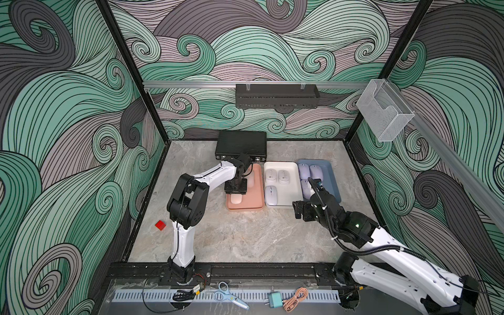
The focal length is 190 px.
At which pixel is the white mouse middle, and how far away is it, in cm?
(271, 174), 103.7 cm
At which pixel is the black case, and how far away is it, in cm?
(256, 142), 113.0 cm
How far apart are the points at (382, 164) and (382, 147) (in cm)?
8.8
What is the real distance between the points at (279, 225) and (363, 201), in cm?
45.6
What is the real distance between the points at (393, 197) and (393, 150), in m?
0.220
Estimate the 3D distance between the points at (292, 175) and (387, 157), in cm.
46.4
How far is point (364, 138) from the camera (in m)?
1.110
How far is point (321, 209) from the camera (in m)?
0.529
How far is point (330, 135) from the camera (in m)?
1.264
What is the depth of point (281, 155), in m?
1.162
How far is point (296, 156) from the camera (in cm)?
115.8
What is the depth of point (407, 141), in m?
0.817
